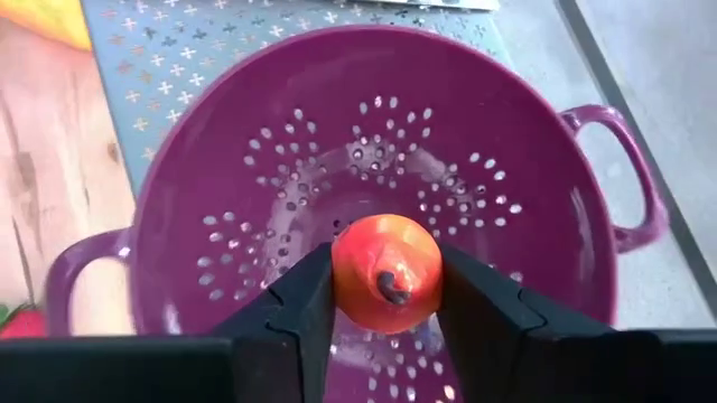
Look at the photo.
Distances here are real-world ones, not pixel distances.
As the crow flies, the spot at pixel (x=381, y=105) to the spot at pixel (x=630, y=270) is 58 inches.
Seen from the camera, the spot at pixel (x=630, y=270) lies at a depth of 49 inches.
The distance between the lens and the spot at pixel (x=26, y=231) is 11 inches.
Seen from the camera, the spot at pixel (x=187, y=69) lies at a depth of 7 inches.
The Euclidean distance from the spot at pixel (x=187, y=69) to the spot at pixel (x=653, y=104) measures 70 inches.
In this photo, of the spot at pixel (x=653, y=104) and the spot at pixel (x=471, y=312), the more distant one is the spot at pixel (x=653, y=104).
